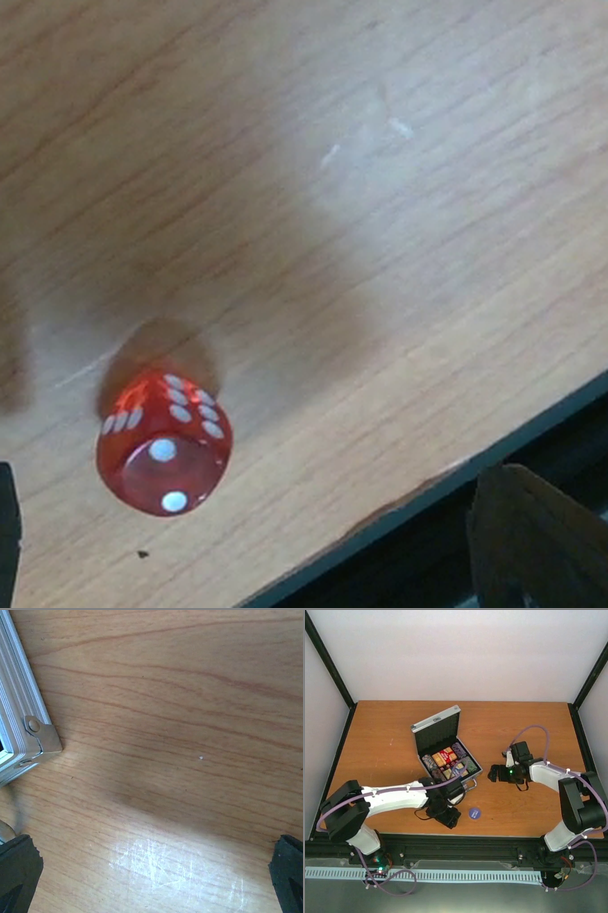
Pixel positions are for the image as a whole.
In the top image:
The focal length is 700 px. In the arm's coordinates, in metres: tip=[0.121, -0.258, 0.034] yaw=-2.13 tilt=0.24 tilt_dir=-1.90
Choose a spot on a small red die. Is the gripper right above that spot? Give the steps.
Small red die: at (163, 454)
Spot straight below the gripper: (231, 462)
Error right in the picture ≈ -0.010 m
Error up in the picture ≈ 0.003 m
Picture right, in the arm's axes = (cos(yaw), sin(yaw)) = (cos(-2.13), sin(-2.13)) = (-0.531, -0.848)
Picture up, in the arm's axes = (-sin(yaw), cos(yaw)) = (0.848, -0.531)
Move = error right * picture right + error up * picture up = -0.010 * (-0.531, -0.848) + 0.003 * (0.848, -0.531) = (0.008, 0.007) m
New position = tip + move = (0.121, -0.258) + (0.008, 0.007) = (0.129, -0.251) m
Length of the move = sqrt(0.008^2 + 0.007^2) = 0.011 m
Lined up (within 0.02 m)? 0.011 < 0.02, so yes
